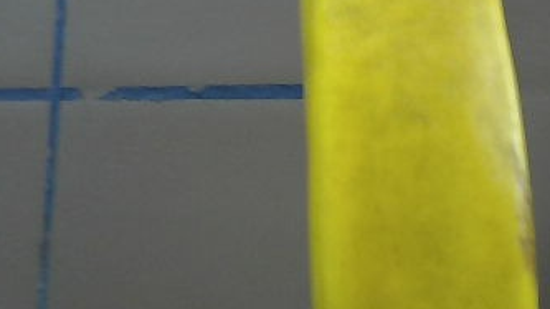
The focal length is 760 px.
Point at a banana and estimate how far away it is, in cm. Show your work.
Pixel: (421, 223)
Opposite edges: (307, 124), (518, 111)
Size in the image = sqrt((518 - 307)^2 + (124 - 111)^2) = 211 px
Actual size ≈ 3.3 cm
Depth = focal length * actual size / size in the image = 760 * 3.3 / 211 = 11.9 cm
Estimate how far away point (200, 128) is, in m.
0.522
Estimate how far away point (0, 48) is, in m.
0.617
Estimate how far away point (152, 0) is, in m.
0.555
